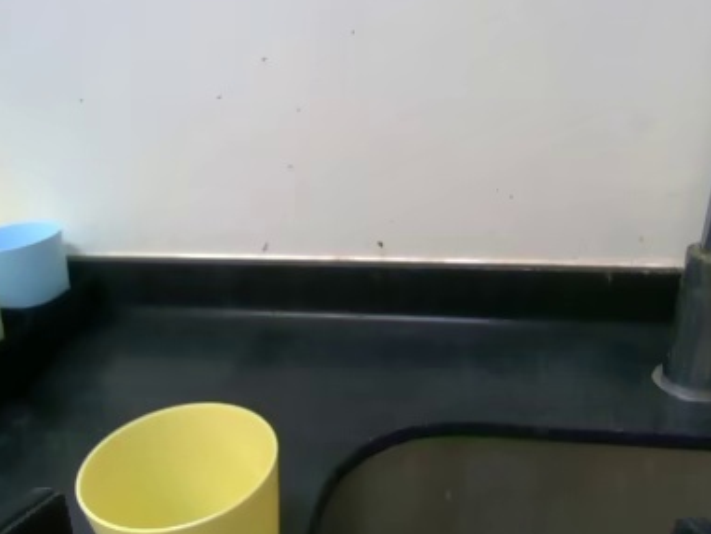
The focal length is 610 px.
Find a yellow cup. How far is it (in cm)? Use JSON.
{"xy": [176, 482], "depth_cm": 27.6}
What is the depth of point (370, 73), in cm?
46.4
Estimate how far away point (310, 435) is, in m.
0.400
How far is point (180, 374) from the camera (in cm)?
48.3
